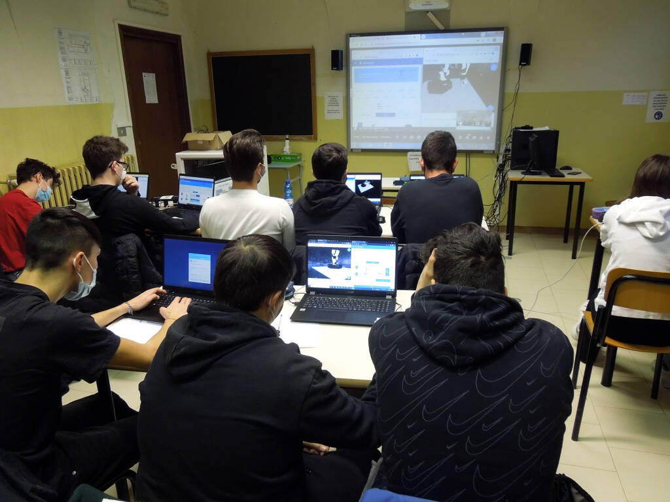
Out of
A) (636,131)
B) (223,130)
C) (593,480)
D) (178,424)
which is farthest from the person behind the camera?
(223,130)

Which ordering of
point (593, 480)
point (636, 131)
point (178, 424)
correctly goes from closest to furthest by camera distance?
point (178, 424) < point (593, 480) < point (636, 131)

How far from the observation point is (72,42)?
399 centimetres

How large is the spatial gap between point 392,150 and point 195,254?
3.94 meters

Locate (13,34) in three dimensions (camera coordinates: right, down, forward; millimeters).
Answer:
(-2405, -1622, 3467)

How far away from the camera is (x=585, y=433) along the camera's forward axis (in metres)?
2.30

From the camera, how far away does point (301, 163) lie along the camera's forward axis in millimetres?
5871

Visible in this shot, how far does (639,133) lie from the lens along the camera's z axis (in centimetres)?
498

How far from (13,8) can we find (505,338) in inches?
164

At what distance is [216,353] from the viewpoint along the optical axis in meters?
1.05

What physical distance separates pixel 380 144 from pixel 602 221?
3285 mm

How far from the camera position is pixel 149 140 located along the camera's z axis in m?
5.17

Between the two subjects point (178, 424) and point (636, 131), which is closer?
point (178, 424)

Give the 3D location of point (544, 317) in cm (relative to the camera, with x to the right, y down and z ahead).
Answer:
(153, 49, 340)

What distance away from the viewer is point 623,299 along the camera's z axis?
204 centimetres

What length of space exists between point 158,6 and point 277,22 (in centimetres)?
132

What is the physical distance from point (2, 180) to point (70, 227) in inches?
96.2

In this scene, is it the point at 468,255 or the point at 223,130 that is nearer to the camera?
the point at 468,255

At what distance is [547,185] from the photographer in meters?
5.34

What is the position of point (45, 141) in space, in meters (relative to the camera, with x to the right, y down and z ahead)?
(-2.38, -0.90, 3.80)

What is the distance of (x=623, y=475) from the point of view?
2041 mm

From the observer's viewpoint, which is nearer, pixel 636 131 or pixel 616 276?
pixel 616 276

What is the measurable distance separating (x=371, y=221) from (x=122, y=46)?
353cm
